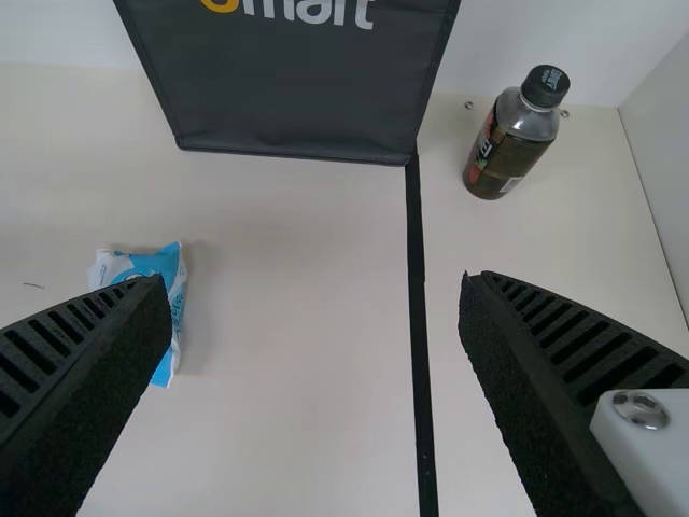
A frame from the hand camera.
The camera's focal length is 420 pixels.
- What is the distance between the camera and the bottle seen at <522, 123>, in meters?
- roughly 0.424 meters
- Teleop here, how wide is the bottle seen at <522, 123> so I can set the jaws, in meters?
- roughly 0.071 meters
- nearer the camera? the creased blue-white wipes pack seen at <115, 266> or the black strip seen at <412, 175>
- the creased blue-white wipes pack
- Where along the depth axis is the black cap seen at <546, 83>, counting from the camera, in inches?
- roughly 15.6 inches
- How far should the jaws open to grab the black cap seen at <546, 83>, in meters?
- roughly 0.039 meters
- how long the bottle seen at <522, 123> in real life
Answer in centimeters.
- roughly 16.5 centimeters
